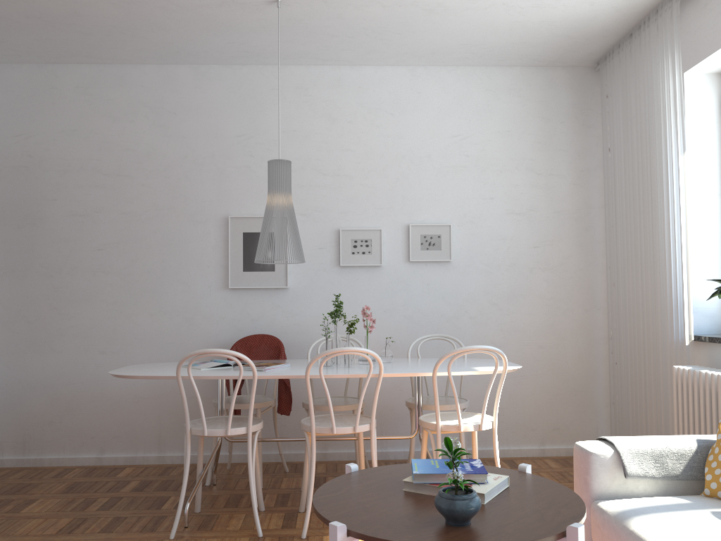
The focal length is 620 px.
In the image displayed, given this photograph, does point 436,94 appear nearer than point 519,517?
No

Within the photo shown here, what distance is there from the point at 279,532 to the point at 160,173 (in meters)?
2.72

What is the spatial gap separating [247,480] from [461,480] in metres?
3.04

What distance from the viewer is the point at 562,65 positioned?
4.69m

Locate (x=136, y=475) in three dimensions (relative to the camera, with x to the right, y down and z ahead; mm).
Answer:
(-1491, 1296, 4164)

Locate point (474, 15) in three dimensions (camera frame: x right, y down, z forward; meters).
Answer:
(0.70, -1.65, 3.86)

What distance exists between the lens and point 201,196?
4.57 meters

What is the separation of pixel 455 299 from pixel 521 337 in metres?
0.56

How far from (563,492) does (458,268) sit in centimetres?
322

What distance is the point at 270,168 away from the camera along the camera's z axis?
357 centimetres

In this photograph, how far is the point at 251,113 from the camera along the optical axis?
15.1 ft

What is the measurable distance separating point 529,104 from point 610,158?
732 millimetres

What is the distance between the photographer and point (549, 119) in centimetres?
470

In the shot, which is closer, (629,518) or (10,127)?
(629,518)

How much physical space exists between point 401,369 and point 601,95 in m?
2.63

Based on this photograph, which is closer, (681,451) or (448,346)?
(681,451)

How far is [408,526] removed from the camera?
1254mm

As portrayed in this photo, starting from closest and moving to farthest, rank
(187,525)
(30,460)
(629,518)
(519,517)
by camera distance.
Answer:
(519,517)
(629,518)
(187,525)
(30,460)

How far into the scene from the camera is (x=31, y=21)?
389 cm

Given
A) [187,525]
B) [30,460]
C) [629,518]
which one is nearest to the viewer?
[629,518]

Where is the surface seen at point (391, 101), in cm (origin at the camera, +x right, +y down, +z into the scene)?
(23, -134, 466)

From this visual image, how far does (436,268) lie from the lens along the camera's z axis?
182 inches

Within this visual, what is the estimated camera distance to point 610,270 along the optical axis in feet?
14.4
